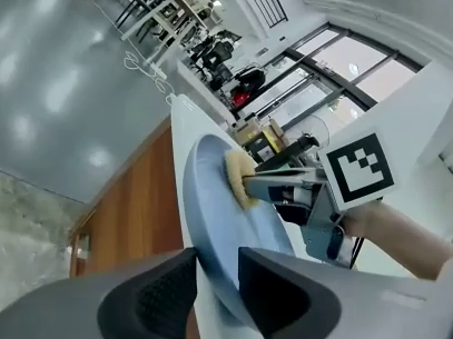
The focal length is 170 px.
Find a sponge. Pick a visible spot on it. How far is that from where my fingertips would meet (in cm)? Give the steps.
Where the fingertips would meet: pixel (227, 247), depth ≈ 11.0 cm
Sponge: pixel (239, 165), depth ≈ 24.5 cm
Forward = object depth - fingertip depth = 24.5 - 11.0 = 13.5 cm
Right of the fingertips ≈ 2.7 cm
Down from the fingertips ≈ -6.1 cm
Total distance = sqrt(forward^2 + right^2 + down^2) = sqrt(13.5^2 + 2.7^2 + (-6.1)^2) = 15.1 cm
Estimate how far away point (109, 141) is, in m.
0.785
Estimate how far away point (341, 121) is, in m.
2.763
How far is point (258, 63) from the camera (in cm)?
462.0
